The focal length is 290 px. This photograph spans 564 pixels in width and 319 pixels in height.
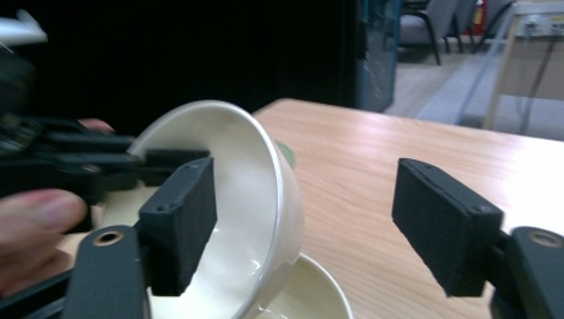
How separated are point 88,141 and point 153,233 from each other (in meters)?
0.13

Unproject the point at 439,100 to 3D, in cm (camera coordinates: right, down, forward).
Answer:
(121.7, -45.3, 221.3)

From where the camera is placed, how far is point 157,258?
0.07 m

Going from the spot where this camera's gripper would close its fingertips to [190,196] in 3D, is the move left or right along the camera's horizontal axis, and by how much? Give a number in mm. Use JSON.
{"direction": "left", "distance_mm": 33}

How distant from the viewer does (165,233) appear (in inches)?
2.65

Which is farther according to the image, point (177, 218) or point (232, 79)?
point (232, 79)

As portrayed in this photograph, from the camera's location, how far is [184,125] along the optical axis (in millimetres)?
174

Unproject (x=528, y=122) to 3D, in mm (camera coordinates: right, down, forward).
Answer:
(1189, -174, 1379)

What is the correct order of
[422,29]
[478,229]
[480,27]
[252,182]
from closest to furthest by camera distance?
[478,229] < [252,182] < [422,29] < [480,27]

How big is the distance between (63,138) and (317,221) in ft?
0.85

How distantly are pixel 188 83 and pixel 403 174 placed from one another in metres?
1.16

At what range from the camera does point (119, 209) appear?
0.551 feet

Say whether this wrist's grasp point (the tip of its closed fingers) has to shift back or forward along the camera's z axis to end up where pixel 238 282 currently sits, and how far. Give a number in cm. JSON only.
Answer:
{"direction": "forward", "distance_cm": 6.0}

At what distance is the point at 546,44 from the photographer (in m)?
1.19

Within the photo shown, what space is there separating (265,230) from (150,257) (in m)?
0.12

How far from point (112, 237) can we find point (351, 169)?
0.39 meters

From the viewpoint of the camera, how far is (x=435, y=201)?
76 mm

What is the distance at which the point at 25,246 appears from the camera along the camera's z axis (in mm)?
129

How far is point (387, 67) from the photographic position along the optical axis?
1.85 meters

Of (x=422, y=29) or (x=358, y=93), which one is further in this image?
(x=422, y=29)

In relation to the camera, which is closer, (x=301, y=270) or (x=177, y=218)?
(x=177, y=218)

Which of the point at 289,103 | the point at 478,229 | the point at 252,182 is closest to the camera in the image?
the point at 478,229

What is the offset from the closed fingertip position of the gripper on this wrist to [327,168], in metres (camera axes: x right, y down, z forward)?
(0.061, 0.007, 0.324)

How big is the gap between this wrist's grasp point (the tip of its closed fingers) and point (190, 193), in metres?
0.05

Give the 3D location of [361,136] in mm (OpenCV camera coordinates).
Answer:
(140, -40, 509)

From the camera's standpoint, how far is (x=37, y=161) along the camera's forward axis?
13.9cm

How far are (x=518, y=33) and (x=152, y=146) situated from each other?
1.64 metres
